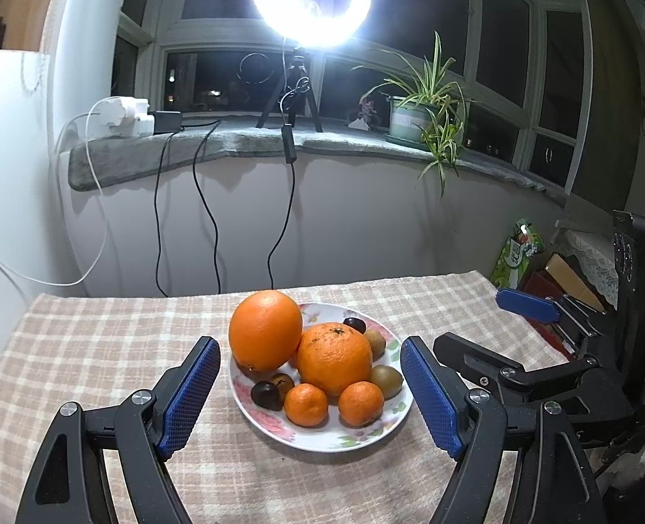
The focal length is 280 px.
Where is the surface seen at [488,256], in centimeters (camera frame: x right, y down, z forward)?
(54.9, -1.9, 80.7)

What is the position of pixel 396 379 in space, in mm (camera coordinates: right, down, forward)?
(69, 107, 234)

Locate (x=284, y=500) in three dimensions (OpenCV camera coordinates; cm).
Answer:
(-2.7, 18.6, 15.7)

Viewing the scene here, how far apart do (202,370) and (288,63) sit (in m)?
0.600

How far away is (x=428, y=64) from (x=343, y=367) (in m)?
0.699

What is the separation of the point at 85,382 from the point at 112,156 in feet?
1.201

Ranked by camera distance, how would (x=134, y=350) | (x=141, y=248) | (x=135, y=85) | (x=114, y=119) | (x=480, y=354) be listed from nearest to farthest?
(x=480, y=354)
(x=134, y=350)
(x=114, y=119)
(x=141, y=248)
(x=135, y=85)

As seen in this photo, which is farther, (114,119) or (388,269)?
(388,269)

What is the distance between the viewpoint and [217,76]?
0.958m

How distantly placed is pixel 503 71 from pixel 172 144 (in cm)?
197.2

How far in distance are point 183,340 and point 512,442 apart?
31.6 centimetres

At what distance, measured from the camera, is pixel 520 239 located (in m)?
0.737

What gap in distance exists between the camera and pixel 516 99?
1349mm

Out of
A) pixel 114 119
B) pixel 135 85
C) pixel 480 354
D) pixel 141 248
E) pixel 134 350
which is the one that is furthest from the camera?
pixel 135 85

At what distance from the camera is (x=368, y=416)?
201 mm

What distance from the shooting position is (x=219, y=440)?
0.195 metres

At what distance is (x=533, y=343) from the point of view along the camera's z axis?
34.3 cm

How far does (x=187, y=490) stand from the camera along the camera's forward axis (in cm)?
14.5

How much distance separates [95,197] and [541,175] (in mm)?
2656

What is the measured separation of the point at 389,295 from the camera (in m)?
0.420

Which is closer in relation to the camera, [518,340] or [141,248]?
[518,340]

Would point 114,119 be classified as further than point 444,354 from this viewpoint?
Yes

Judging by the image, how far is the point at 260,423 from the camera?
189mm
